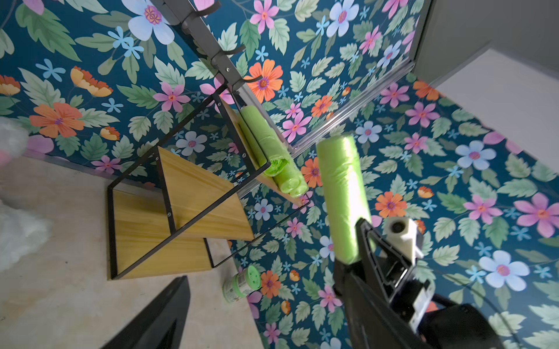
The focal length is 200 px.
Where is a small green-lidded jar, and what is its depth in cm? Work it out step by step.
Position in the image: (245, 282)
Edges: (235, 275), (247, 294)
Apparent size = sqrt((247 - 235)**2 + (294 - 275)**2) = 22 px
Real size ~ 6.5 cm
Distance from the camera = focal length * real size / apparent size = 200 * 6.5 / 22 = 59.1 cm
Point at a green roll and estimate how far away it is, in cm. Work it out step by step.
Position in the image: (338, 165)
Edges: (326, 203), (366, 196)
Apparent size = sqrt((366 - 326)**2 + (203 - 196)**2) = 41 px
Real size ~ 4.4 cm
Distance from the camera = focal length * real size / apparent size = 200 * 4.4 / 41 = 21.5 cm
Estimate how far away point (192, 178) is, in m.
0.474
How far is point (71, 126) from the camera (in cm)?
40.6
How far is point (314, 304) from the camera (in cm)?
67.8
